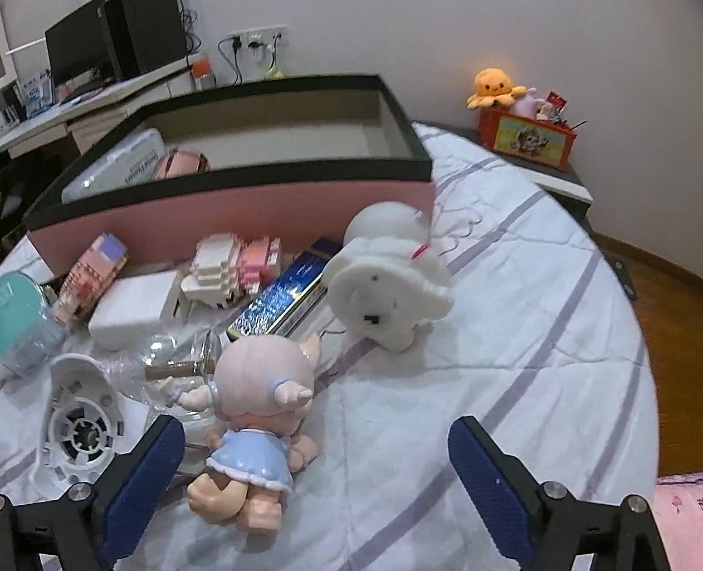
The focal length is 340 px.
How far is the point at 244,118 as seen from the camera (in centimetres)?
34.9

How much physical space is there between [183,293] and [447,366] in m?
0.137

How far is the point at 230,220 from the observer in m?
0.185

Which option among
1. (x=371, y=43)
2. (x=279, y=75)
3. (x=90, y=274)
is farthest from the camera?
(x=279, y=75)

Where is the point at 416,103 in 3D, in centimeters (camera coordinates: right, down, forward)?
(26.4, -70.6, 118.7)

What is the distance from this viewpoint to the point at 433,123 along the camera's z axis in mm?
1208

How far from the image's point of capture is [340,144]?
1.015 ft

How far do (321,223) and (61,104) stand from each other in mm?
1803

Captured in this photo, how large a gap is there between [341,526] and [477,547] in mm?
53

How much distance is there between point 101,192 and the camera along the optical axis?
16.3 centimetres

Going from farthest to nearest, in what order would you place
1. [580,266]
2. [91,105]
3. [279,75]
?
[279,75] → [91,105] → [580,266]

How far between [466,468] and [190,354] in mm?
132

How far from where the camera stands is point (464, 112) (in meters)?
1.169

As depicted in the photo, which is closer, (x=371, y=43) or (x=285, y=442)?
(x=285, y=442)

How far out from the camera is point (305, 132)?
331mm

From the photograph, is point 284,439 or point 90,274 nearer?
point 284,439

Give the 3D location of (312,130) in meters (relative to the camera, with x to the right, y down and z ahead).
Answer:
(-0.037, -0.164, 0.335)

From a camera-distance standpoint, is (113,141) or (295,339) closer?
(295,339)

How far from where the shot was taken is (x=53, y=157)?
49.16 inches

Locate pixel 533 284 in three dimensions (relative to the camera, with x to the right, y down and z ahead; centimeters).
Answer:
(11.0, -0.3, 18.6)

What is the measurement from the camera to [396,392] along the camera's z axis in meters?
0.141

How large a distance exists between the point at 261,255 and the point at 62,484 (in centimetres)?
14.3

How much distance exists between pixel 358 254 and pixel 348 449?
0.255 ft
